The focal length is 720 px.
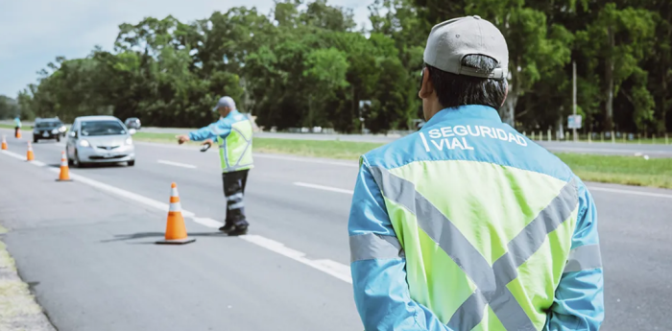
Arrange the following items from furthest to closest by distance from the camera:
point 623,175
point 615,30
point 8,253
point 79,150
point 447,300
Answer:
point 615,30 > point 79,150 > point 623,175 > point 8,253 > point 447,300

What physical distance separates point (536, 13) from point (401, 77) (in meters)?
26.2

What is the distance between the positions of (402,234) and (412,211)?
0.21 ft

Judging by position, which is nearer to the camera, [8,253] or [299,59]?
[8,253]

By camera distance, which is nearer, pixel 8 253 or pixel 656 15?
pixel 8 253

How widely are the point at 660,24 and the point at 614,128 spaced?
824 centimetres

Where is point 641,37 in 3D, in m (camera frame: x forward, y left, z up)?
(46.53, -19.85, 8.29)

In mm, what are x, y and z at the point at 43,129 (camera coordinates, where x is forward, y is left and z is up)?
(45469, 18540, 2314)

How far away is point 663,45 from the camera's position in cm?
4909

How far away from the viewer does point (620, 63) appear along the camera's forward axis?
1864 inches

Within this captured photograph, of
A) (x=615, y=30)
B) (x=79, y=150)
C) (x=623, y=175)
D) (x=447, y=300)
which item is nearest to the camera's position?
(x=447, y=300)

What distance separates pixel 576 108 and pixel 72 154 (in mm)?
35446

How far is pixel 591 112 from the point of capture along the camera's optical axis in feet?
173

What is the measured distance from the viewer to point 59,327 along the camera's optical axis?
5523mm

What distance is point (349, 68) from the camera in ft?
243

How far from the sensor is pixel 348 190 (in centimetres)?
1461

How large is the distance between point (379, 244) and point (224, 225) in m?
8.46

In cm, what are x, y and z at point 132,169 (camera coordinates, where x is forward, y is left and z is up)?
(2167, 614, -12)

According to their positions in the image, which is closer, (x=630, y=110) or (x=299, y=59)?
(x=630, y=110)

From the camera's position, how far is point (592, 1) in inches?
1982

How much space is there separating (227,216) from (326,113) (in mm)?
65703

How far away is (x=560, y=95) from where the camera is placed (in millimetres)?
51844

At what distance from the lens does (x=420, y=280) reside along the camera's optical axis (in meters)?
1.76
